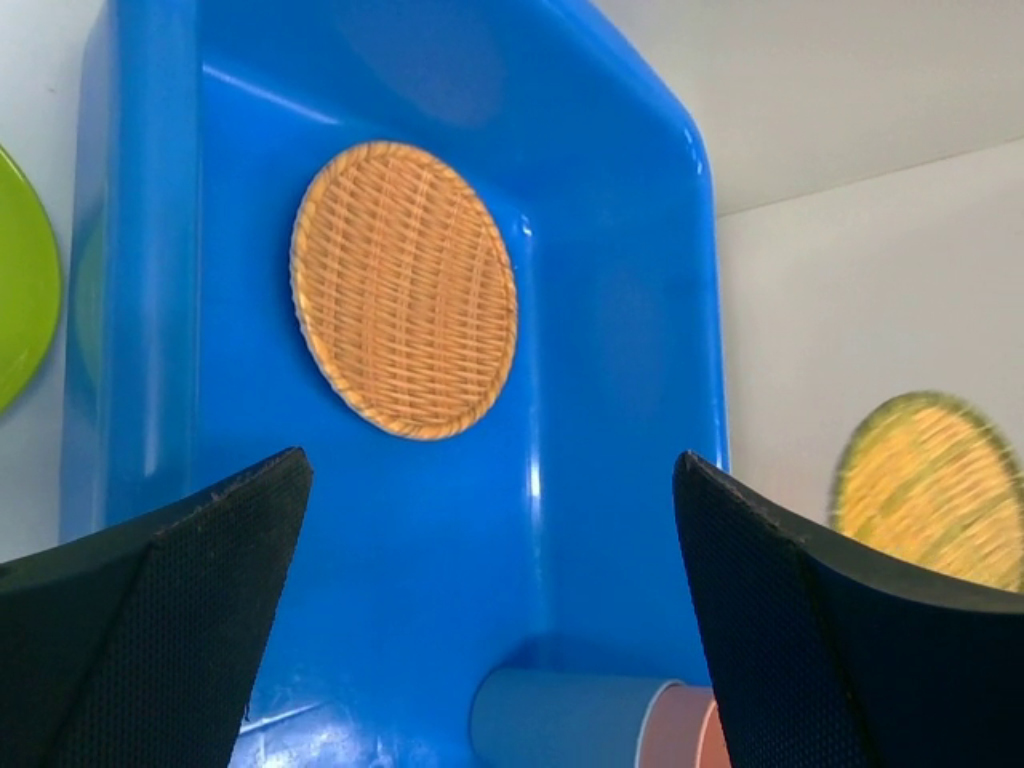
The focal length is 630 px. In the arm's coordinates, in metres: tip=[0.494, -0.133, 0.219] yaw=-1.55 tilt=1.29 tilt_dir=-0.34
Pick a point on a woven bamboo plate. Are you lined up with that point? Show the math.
Woven bamboo plate: pixel (404, 284)
Where the gripper would land if lowered vertically: (141, 492)
Error right in the image ≈ 0.124 m
Error up in the image ≈ 0.132 m
Image right, in the arm's axes = (cos(yaw), sin(yaw)) = (cos(-1.55), sin(-1.55)) = (0.021, -1.000)
Image up, in the arm's axes = (-sin(yaw), cos(yaw)) = (1.000, 0.021)
Move = error right × image right + error up × image up = 0.124 × (0.021, -1.000) + 0.132 × (1.000, 0.021) = (0.135, -0.121) m
Target = tip + move = (0.494, -0.133) + (0.135, -0.121) = (0.629, -0.254) m
Length of the move = √(0.135² + (-0.121)²) = 0.181 m
Lined up (within 0.02 m)? 0.181 ≥ 0.02, so no
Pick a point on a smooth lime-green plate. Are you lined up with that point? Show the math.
Smooth lime-green plate: pixel (29, 263)
Where the gripper would land if lowered vertically: (141, 492)
Error right in the image ≈ -0.057 m
Error up in the image ≈ 0.081 m
Image right, in the arm's axes = (cos(yaw), sin(yaw)) = (cos(-1.55), sin(-1.55)) = (0.021, -1.000)
Image up, in the arm's axes = (-sin(yaw), cos(yaw)) = (1.000, 0.021)
Move = error right × image right + error up × image up = -0.057 × (0.021, -1.000) + 0.081 × (1.000, 0.021) = (0.080, 0.059) m
Target = tip + move = (0.494, -0.133) + (0.080, 0.059) = (0.574, -0.074) m
Length of the move = √(0.080² + 0.059²) = 0.099 m
Lined up (within 0.02 m)? 0.099 ≥ 0.02, so no
